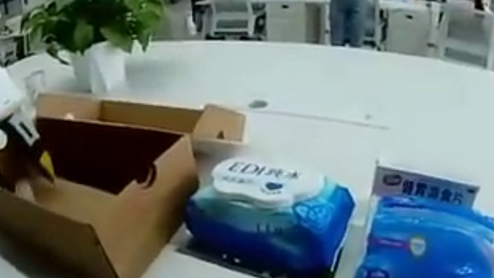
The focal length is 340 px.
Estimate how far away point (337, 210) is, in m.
0.295
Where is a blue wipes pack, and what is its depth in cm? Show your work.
Location: (274, 220)
Edges: (194, 194), (343, 239)
Apparent span = sqrt((343 - 194)**2 + (239 - 194)**2) = 156 px
Real span ~ 14.2 cm
Distance from the camera = focal length * real span / apparent span = 340 * 14.2 / 156 = 30.9 cm
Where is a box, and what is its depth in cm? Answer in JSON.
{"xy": [105, 220], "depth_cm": 23.7}
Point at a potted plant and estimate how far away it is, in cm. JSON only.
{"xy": [94, 21], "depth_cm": 66.6}
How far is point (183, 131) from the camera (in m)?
0.521
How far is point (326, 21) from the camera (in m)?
3.172
